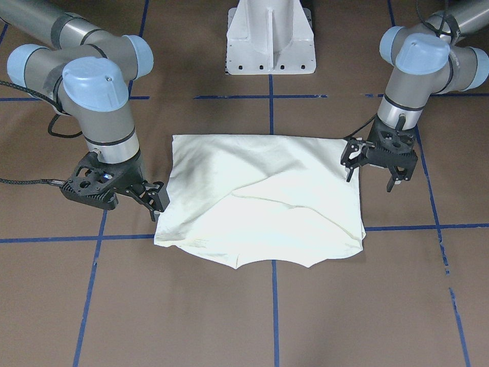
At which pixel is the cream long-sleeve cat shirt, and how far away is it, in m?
(237, 201), 0.831 m
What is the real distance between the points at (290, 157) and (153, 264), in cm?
40.9
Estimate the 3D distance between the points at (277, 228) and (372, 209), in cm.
23.9
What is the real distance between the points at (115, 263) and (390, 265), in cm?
62.2
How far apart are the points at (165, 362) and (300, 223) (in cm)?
40.3
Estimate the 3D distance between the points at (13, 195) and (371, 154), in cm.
84.7
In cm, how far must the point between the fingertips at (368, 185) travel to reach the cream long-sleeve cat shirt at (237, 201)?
30.6
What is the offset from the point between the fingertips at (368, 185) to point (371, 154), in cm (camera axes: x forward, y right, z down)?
-6.7, -0.7, -6.2
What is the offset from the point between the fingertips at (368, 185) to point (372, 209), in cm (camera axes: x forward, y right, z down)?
9.4, 2.9, 5.9
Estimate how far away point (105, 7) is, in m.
1.115
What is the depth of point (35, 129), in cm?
91.7
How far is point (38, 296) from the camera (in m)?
0.753
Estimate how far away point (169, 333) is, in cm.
73.2
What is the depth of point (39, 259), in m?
0.785
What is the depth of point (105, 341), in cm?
72.4
